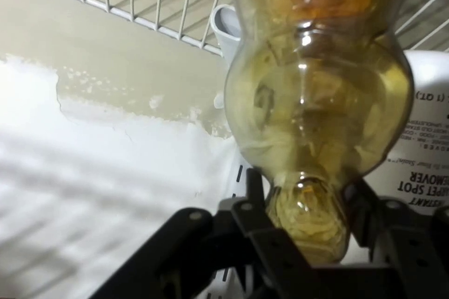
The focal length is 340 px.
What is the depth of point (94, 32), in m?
0.375
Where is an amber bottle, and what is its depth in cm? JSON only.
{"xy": [317, 93], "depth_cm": 13.2}
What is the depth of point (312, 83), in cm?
13.3
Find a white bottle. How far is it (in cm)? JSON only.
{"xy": [433, 127], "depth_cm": 25.8}
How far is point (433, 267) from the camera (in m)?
0.087
